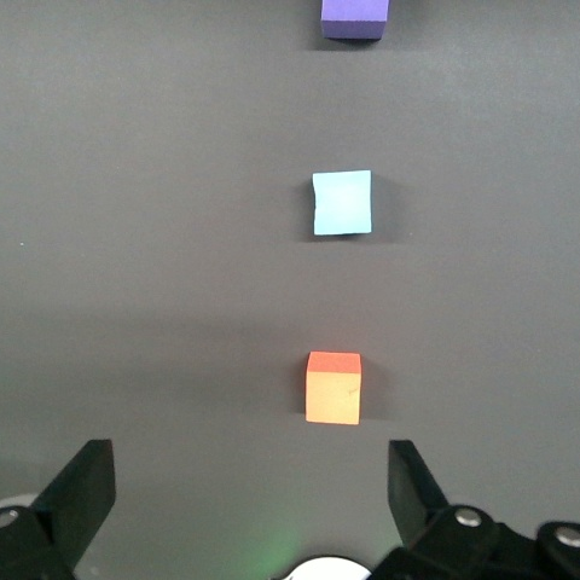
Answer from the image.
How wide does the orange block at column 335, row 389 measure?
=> I'd estimate 6.2 centimeters.
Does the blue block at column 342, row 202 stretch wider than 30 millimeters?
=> Yes.
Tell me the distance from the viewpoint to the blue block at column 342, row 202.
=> About 48.0 centimeters.
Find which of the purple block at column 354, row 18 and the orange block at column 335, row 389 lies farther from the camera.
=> The orange block, it's more distant.
